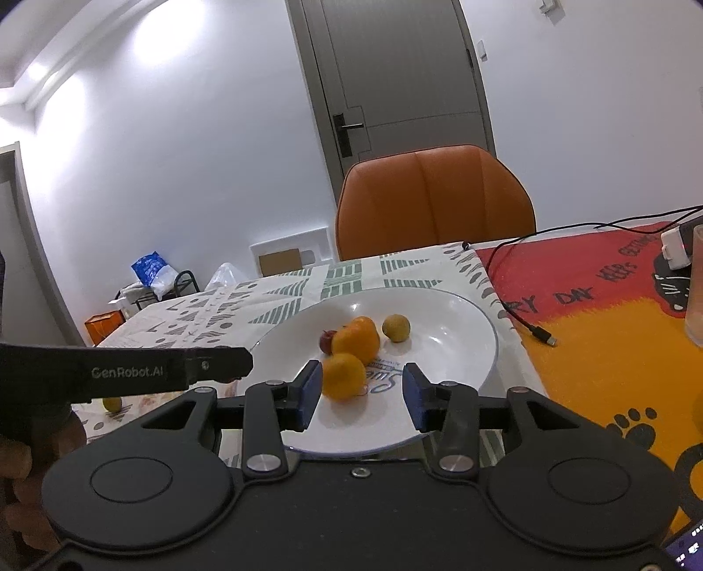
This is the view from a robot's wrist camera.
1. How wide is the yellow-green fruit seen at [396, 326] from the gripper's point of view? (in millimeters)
I'd put it at 26 mm.
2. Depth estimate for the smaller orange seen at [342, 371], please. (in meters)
Depth: 0.234 m.
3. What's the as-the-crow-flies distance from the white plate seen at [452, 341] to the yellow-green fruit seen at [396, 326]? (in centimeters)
The distance is about 5.4 cm.
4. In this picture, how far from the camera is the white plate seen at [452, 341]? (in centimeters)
26.7 cm, roughly.
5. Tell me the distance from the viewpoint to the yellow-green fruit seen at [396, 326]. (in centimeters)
The camera is 29.3 cm from the yellow-green fruit seen at [396, 326].
